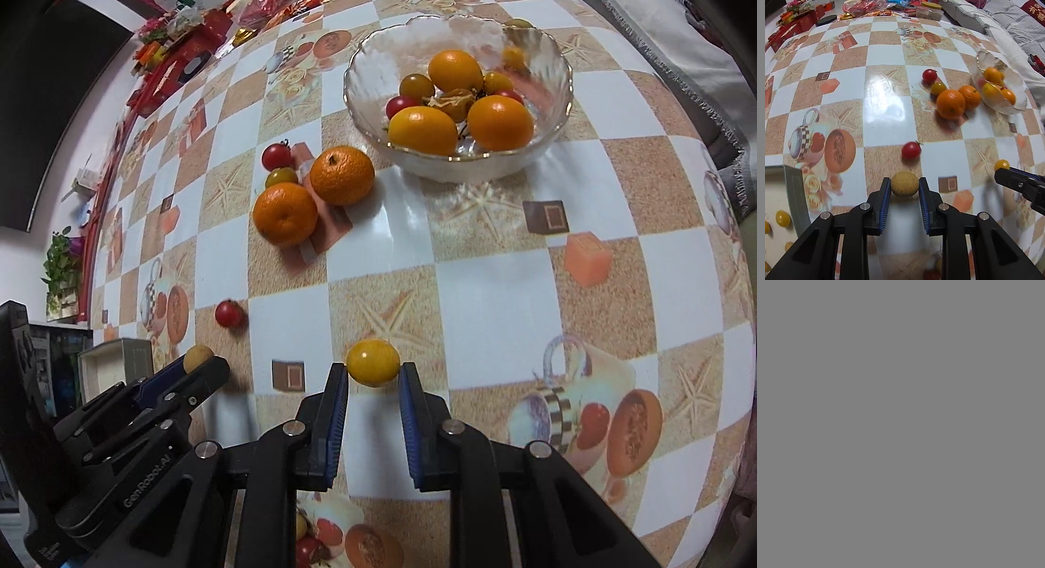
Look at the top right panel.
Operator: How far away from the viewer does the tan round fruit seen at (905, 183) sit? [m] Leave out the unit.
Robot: 0.105
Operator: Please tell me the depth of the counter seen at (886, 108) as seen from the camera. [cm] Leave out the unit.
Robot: 16.5
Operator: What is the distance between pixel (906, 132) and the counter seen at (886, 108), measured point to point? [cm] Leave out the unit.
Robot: 4.1
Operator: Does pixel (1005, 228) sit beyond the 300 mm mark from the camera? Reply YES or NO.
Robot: NO
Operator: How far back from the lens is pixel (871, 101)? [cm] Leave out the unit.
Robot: 16.5
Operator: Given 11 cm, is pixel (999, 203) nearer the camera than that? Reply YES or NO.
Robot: NO
